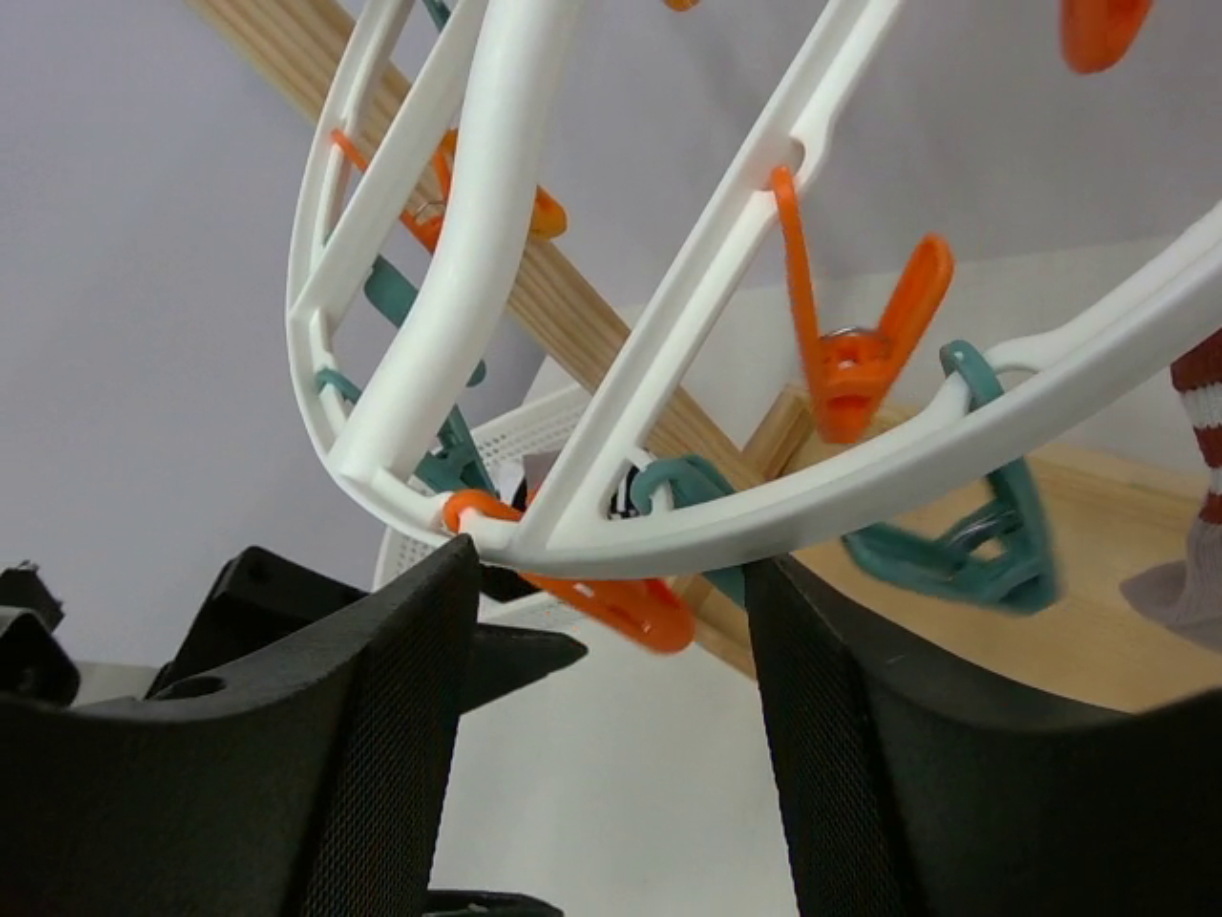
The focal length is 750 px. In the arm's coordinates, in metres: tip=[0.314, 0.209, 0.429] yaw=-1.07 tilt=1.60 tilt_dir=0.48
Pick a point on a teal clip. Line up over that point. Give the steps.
Teal clip: pixel (1012, 574)
Where the gripper would land: (613, 547)
Offset right in the picture ~ 0.064 m
Offset up in the picture ~ -0.006 m
Picture right, in the arm's axes = (cos(yaw), sin(yaw)) = (cos(-1.07), sin(-1.07)) = (0.480, -0.877)
Picture up, in the arm's axes = (-sin(yaw), cos(yaw)) = (0.877, 0.480)
Move = offset right * picture right + offset up * picture up = 0.064 * (0.480, -0.877) + (-0.006) * (0.877, 0.480) = (0.025, -0.059) m
New position = tip + move = (0.314, 0.209) + (0.025, -0.059) = (0.339, 0.150) m
Distance to move = sqrt(0.025**2 + (-0.059)**2) = 0.064 m
Lined up before moving (within 0.02 m)? 0.064 >= 0.02, so no
